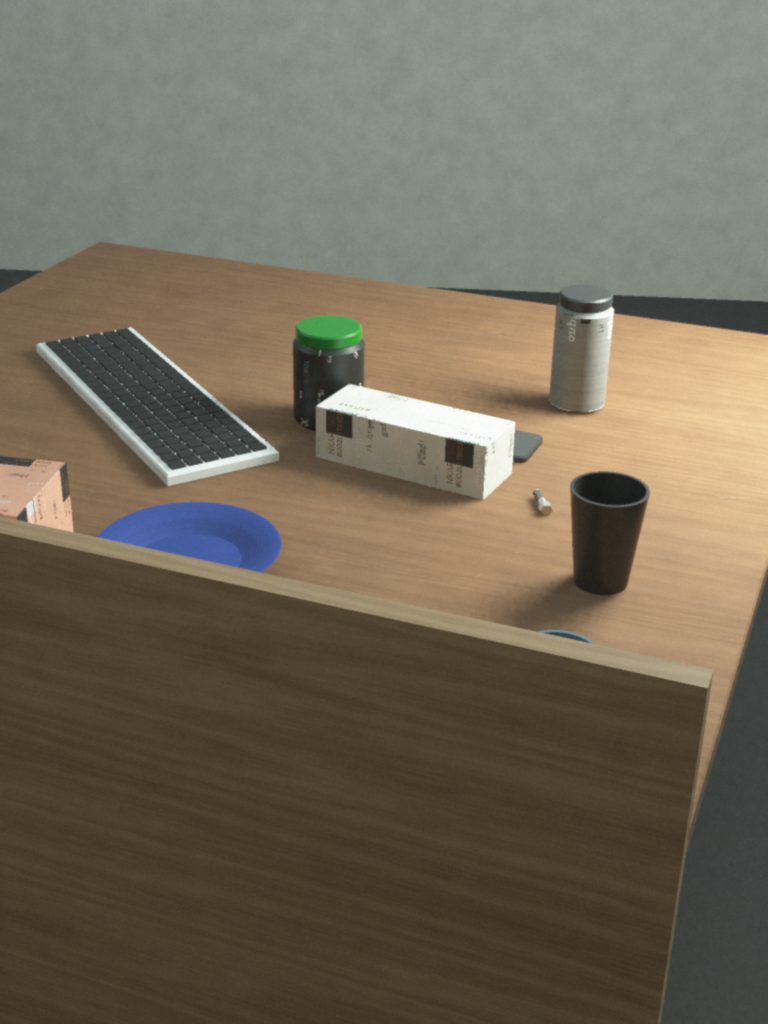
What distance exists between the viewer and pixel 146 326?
6.275 ft

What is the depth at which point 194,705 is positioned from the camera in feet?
3.148

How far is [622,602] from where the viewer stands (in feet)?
4.263

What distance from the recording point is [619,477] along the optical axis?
4.312 feet

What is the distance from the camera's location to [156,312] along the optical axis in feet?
6.437

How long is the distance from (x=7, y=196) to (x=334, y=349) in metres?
3.487

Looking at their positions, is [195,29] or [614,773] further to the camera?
[195,29]

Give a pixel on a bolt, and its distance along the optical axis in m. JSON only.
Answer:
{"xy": [543, 504], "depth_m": 1.442}

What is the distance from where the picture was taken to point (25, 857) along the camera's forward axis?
3.592 feet

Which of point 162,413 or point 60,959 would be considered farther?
point 162,413

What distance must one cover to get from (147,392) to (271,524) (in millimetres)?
370

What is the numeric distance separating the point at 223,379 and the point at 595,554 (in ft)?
2.104

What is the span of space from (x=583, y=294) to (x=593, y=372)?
0.091 meters

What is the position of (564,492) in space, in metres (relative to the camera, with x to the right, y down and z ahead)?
(0.191, -0.021, 1.495)

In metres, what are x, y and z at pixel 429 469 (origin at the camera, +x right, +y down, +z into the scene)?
(0.048, -0.045, 1.492)

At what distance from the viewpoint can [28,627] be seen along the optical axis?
38.77 inches

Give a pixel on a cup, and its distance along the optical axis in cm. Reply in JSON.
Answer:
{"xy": [605, 529], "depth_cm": 126.9}

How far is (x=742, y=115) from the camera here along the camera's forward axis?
4.412 meters

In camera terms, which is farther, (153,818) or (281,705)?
(153,818)
